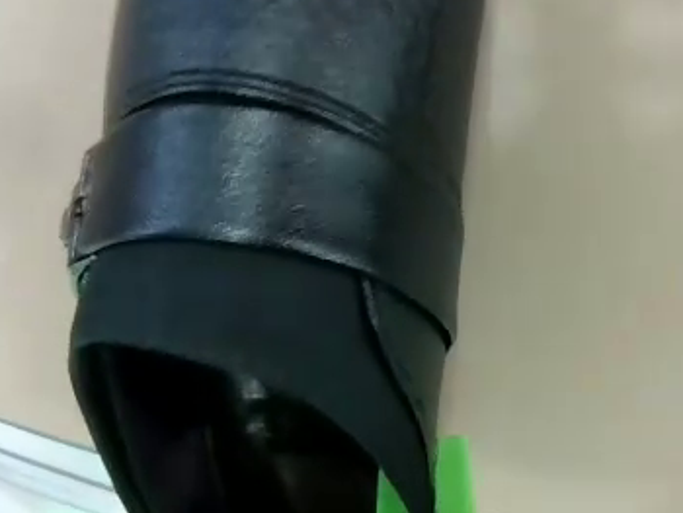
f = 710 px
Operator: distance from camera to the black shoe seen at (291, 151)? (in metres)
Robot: approx. 0.10 m
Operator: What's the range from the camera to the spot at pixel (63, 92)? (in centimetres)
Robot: approx. 20 cm
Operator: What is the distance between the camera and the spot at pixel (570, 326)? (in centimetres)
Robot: approx. 19 cm
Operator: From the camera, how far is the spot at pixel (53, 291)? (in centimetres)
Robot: approx. 23 cm
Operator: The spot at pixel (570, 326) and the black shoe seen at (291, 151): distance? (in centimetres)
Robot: approx. 12 cm
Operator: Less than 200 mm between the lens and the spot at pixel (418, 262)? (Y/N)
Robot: Y
